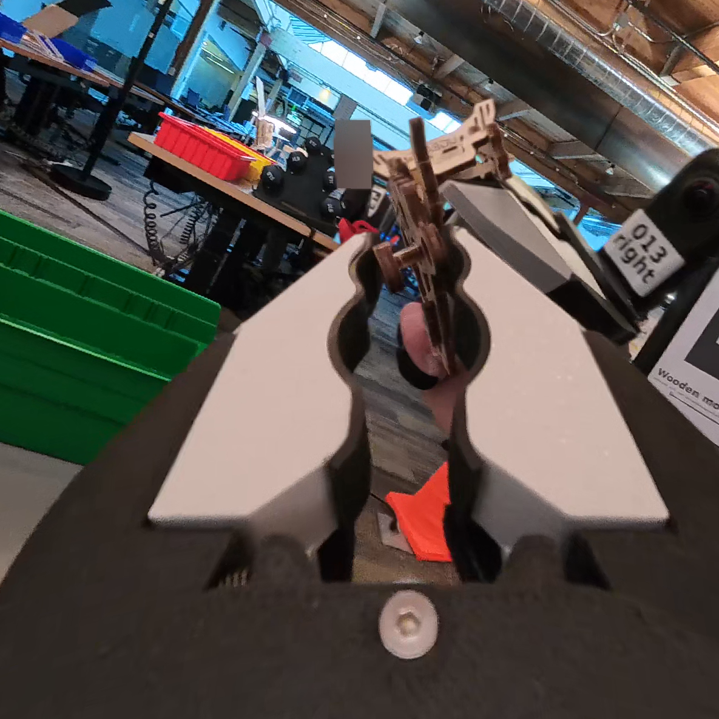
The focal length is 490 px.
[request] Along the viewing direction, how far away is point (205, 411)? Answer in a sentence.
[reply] From the lens, point (205, 411) is about 3.3 inches away.
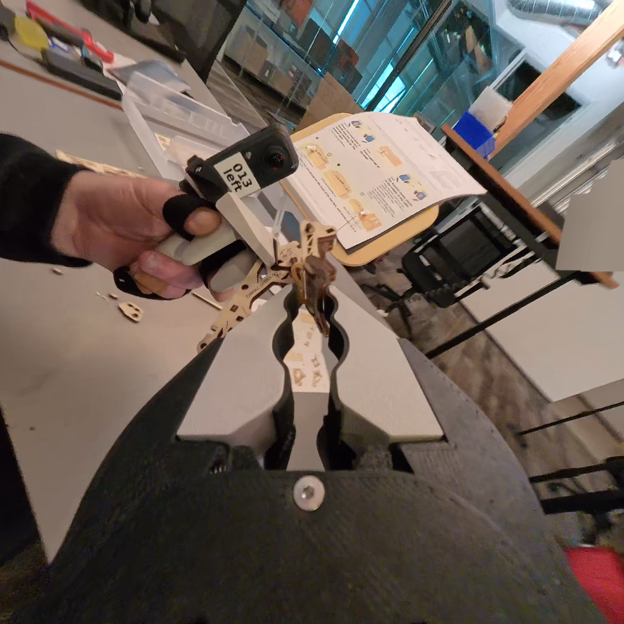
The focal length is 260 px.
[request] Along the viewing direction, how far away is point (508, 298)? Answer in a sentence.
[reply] From the lens, point (508, 298) is about 151.2 inches away.
